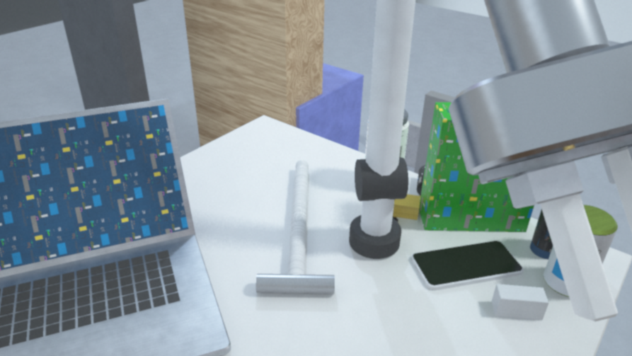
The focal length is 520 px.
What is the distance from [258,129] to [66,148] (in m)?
0.460

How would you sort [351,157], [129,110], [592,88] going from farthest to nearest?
[351,157] > [129,110] > [592,88]

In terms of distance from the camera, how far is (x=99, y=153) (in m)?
0.786

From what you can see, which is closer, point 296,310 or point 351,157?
point 296,310

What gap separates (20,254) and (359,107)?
1824mm

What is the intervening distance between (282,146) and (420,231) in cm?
37.2

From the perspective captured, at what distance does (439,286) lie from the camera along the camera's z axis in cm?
74.9

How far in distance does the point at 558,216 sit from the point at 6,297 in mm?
722

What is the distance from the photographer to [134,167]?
80.2cm

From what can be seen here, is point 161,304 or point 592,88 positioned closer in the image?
point 592,88

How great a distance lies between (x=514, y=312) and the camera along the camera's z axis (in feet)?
2.310

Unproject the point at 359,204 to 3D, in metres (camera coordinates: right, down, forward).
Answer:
(0.077, 0.047, 0.926)

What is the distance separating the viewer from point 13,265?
0.746 meters

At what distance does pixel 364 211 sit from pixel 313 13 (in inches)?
51.68

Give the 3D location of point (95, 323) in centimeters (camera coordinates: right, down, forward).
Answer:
(-28.6, 18.9, 67.4)

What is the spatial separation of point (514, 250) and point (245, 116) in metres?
1.511

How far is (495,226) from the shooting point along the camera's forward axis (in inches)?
33.83

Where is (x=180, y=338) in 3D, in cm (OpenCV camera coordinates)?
(-17.1, 20.3, 65.6)

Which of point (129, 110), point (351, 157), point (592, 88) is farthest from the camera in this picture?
point (351, 157)

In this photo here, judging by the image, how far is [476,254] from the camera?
0.806 meters

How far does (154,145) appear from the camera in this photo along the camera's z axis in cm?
81.2

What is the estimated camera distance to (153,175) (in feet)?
2.660

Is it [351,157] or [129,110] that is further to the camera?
[351,157]
